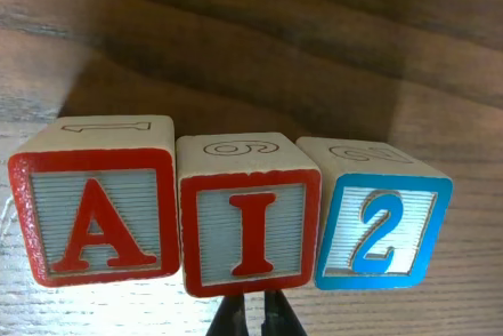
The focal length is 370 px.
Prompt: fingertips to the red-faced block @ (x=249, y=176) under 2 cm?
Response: nope

